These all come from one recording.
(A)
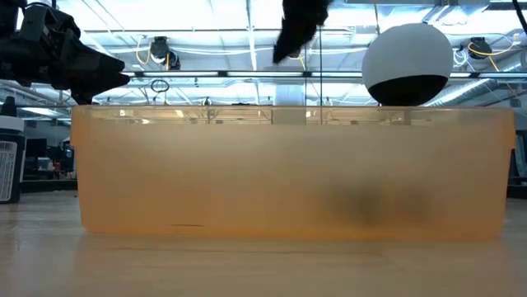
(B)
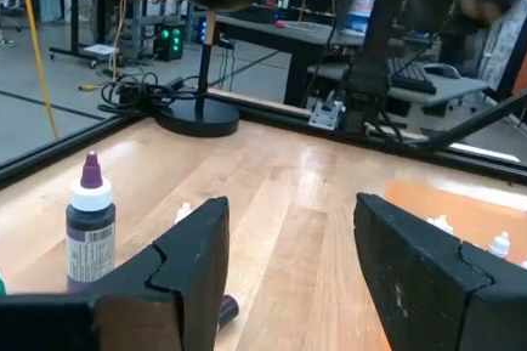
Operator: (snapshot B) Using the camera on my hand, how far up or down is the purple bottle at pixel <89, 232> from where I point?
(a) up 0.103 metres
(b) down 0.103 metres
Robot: b
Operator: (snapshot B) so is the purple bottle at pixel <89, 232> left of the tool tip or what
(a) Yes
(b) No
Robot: a
